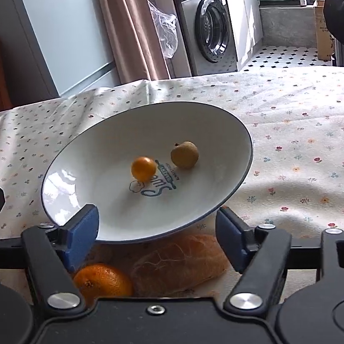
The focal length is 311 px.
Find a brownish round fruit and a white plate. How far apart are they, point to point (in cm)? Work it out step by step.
Brownish round fruit: pixel (184, 154), depth ≈ 30.8 cm
White plate: pixel (221, 132), depth ≈ 31.4 cm
Difference in the image plane ≈ 4.5 cm
Depth difference = 31.4 − 30.8 = 0.6 cm
Distance = √(difference in the image plane² + depth difference²) = √(4.5² + 0.6²) = 4.5 cm
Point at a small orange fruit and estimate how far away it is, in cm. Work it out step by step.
Location: (143, 168)
Edge pixels: (134, 178), (153, 160)
Apparent span = √((153 − 134)² + (178 − 160)²) = 26 px
Actual span ≈ 2.6 cm
Distance = focal length × actual span ÷ apparent span = 311 × 2.6 ÷ 26 = 31.1 cm
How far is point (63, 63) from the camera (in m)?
1.08
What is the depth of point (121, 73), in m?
1.31
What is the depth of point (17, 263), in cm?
8.5
